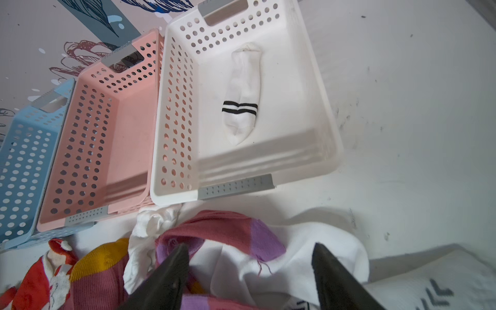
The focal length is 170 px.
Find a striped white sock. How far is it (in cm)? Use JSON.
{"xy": [240, 107], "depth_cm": 27.5}
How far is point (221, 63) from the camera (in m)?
0.343
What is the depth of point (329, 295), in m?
0.074
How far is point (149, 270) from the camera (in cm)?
25.7
